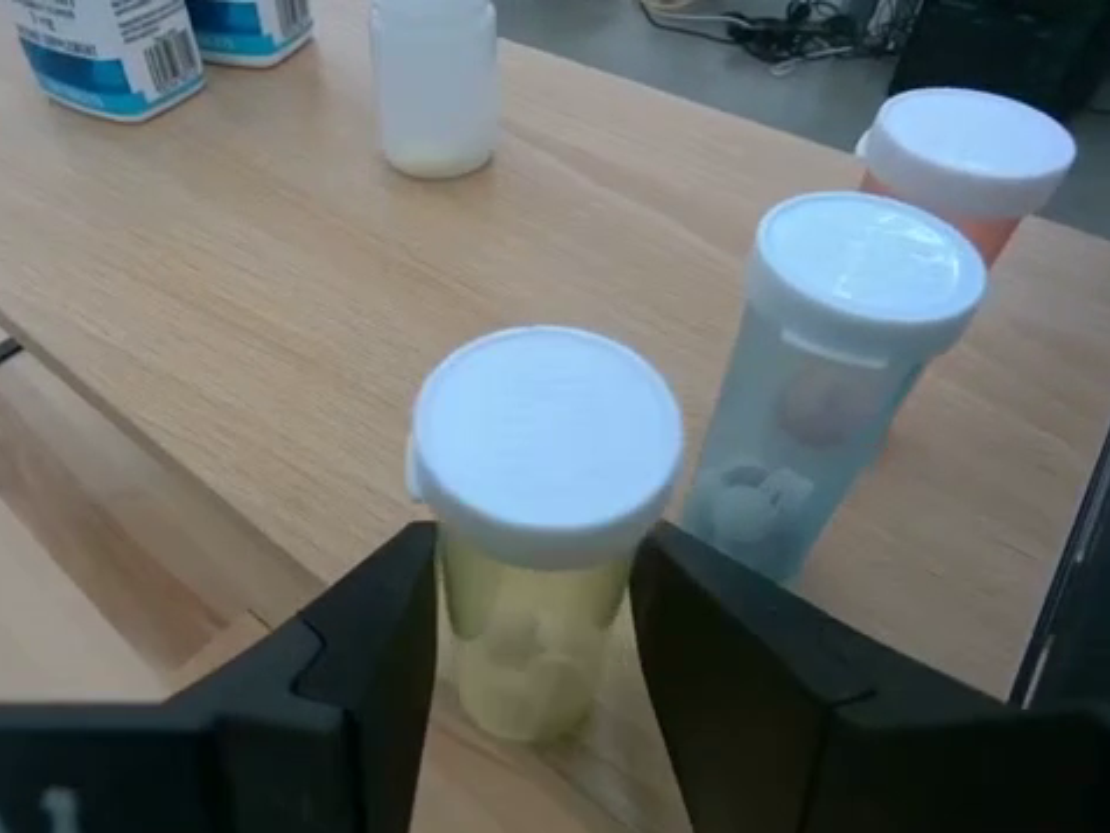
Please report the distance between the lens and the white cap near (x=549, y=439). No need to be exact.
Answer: Its depth is about 9 centimeters.
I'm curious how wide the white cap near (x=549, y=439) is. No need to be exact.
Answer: Best guess: 3 centimeters.
